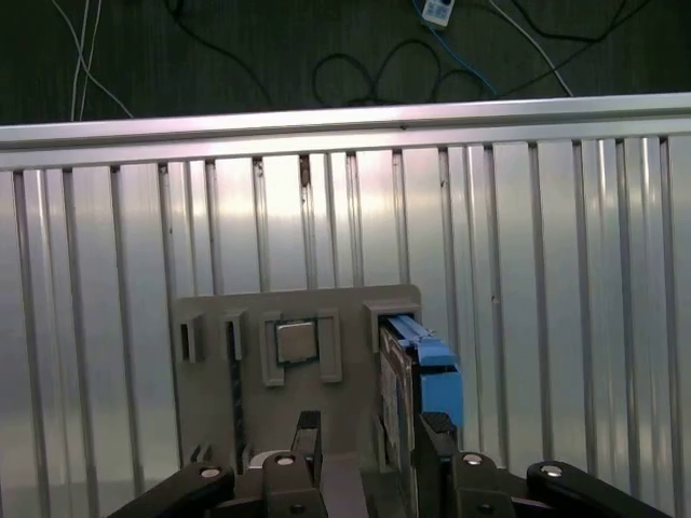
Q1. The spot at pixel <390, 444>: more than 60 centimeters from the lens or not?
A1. No.

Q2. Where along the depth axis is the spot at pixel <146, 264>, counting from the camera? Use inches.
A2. 14.2 inches.

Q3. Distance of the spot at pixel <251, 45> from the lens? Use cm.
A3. 117.9 centimeters.

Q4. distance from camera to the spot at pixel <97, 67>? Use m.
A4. 1.172 meters.

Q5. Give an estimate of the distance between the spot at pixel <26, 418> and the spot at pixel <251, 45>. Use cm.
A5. 110.5 centimeters.

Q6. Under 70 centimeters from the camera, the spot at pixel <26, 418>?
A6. Yes.

